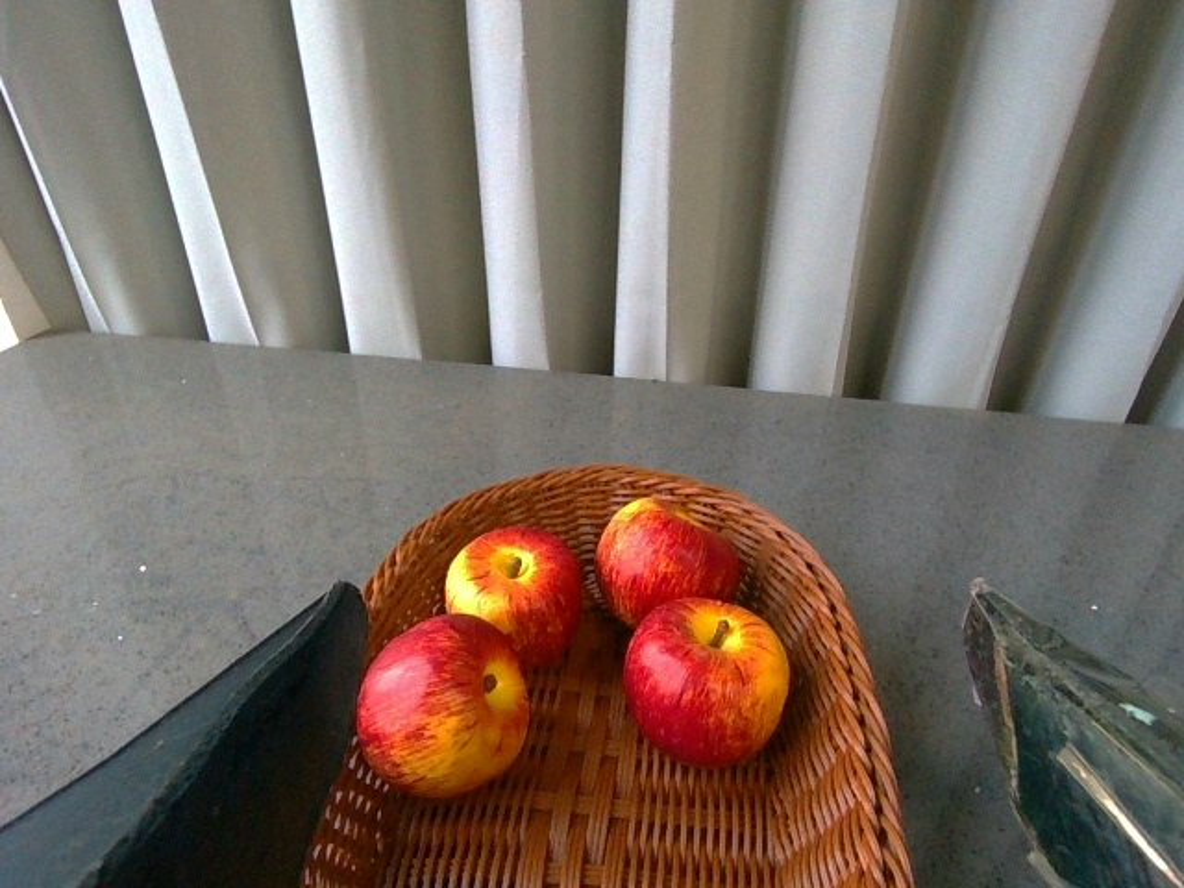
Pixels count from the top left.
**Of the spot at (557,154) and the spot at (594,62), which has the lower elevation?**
spot at (557,154)

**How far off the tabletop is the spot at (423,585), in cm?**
5.1

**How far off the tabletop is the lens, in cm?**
31.8

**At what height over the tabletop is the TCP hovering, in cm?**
24.6

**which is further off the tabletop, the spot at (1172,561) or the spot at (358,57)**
spot at (358,57)

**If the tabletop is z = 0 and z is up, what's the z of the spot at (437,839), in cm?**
1.7

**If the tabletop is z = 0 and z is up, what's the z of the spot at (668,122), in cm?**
23.6

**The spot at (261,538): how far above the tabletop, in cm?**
0.0

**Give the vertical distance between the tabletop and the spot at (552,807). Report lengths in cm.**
1.9

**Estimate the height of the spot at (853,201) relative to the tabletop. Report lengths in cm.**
18.2

